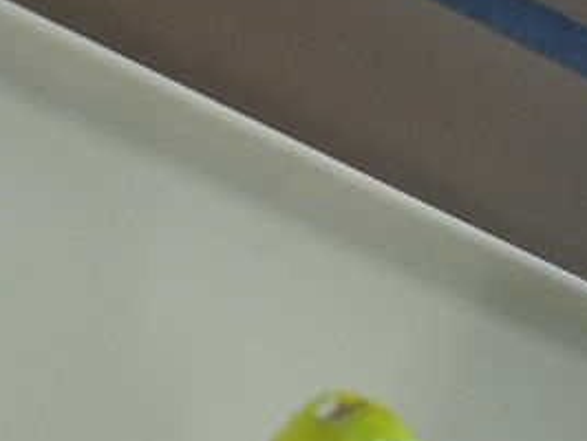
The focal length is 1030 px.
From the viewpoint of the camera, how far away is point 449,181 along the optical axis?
0.218 m

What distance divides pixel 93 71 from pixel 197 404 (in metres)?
0.067

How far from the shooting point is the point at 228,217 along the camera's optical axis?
0.202 m

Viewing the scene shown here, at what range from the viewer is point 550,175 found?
8.88 inches

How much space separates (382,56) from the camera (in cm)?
21.4

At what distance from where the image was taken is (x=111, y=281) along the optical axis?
19.5 centimetres

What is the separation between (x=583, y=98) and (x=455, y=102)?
30mm

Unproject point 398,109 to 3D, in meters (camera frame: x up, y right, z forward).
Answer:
(0.023, 0.021, 0.215)

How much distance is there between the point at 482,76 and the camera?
0.221 meters

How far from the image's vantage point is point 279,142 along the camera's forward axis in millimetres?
200

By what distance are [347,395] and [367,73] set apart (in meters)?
0.066

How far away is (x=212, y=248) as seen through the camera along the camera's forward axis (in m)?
0.201

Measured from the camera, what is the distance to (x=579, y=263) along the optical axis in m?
0.227

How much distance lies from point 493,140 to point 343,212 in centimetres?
3.9

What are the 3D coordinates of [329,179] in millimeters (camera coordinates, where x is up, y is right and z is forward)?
(8, 7, 203)

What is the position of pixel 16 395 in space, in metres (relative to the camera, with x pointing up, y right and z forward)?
(-0.033, -0.052, 0.190)

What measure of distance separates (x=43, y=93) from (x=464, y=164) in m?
0.088
